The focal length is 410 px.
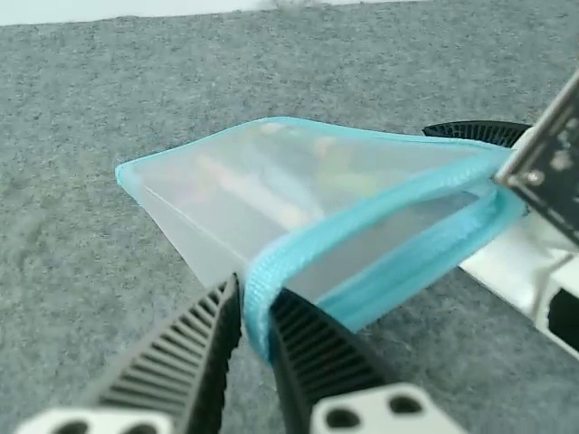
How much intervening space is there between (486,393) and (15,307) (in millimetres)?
261

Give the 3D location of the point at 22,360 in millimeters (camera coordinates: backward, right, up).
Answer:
(-222, -146, -76)

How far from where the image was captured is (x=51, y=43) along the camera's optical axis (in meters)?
0.340

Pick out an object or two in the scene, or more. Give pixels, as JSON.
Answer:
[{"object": "pouch", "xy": [270, 190]}]

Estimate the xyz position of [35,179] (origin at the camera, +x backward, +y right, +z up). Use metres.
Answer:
(-0.277, -0.172, 0.028)

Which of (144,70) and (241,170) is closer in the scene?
(241,170)

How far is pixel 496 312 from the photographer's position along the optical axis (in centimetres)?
22.4

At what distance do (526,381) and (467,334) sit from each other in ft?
0.113

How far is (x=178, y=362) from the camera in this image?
8.8 cm

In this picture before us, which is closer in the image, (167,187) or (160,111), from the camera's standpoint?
(167,187)

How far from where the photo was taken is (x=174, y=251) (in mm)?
249

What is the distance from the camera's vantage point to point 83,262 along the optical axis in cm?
24.7

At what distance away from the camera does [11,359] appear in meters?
0.223

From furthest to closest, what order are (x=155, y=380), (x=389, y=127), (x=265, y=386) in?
(x=389, y=127) → (x=265, y=386) → (x=155, y=380)

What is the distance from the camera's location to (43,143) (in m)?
0.292

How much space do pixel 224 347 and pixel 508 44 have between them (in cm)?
33.0

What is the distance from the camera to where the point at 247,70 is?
0.322 m

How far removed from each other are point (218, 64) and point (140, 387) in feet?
0.963
